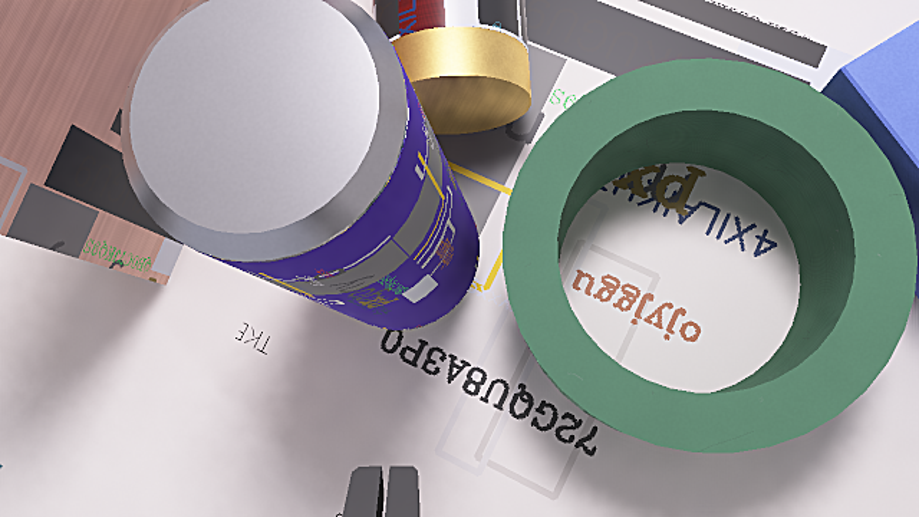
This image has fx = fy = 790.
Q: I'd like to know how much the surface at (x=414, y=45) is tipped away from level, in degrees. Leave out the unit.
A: 20
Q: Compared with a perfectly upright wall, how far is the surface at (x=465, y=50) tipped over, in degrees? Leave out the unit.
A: 74
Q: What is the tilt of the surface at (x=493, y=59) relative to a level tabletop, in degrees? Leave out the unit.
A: 37
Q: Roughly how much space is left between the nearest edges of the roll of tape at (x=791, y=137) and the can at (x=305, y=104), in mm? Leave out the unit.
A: 11
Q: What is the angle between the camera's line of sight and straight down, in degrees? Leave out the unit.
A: 13
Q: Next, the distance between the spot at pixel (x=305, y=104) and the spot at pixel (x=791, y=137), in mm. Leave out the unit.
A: 137
